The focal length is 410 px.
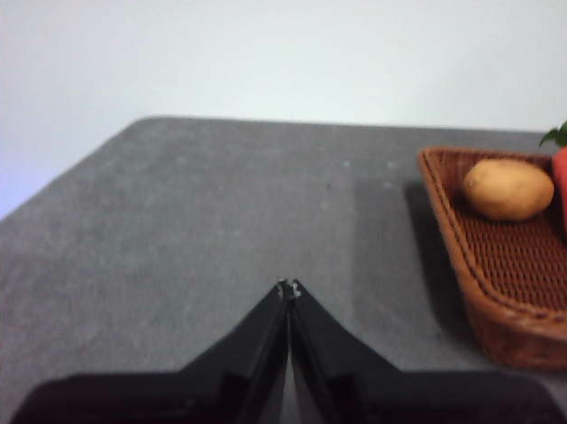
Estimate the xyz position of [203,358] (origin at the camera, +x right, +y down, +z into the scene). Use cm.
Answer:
(-1.6, 3.0, 8.5)

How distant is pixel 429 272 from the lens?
359mm

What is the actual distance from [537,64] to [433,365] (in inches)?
23.90

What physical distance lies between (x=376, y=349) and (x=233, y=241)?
0.172 m

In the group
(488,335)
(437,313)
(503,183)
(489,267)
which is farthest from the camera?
(503,183)

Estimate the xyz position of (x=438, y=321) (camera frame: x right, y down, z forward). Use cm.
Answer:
(11.6, 8.3, 30.8)

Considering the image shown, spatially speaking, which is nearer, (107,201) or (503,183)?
(503,183)

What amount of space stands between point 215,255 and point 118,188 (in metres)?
0.189

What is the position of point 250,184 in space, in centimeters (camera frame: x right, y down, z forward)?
(-4.1, -3.4, 50.6)

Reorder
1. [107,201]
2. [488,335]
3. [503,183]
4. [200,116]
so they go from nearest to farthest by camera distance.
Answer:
[488,335] → [503,183] → [107,201] → [200,116]

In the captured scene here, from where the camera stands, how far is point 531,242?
0.388m

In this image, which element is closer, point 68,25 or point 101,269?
point 101,269

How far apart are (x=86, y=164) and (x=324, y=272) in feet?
1.240

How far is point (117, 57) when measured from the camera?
2.352 feet

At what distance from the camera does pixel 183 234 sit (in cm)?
40.4

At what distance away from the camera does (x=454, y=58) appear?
2.191ft

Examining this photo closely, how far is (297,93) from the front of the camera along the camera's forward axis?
2.339ft

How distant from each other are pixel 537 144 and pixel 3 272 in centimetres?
73.8

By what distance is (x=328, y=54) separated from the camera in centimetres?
68.1

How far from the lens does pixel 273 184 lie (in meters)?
0.507

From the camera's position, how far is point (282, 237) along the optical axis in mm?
405

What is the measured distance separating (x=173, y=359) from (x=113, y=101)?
0.613m

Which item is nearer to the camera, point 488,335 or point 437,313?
point 488,335
